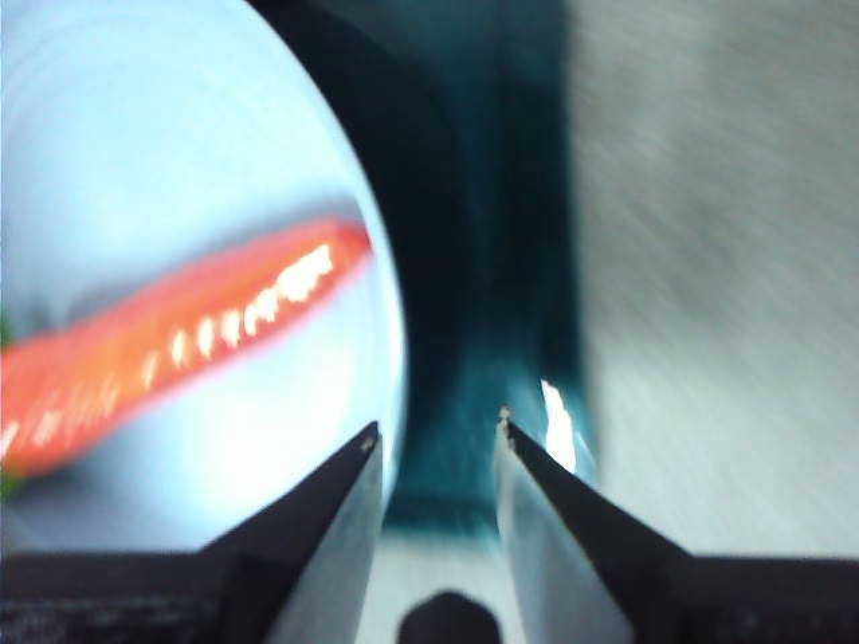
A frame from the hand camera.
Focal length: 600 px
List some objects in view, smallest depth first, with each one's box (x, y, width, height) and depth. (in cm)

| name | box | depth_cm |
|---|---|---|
| red chili pepper | [0, 219, 370, 257] | 16.7 |
| white plate | [3, 0, 401, 549] | 17.2 |

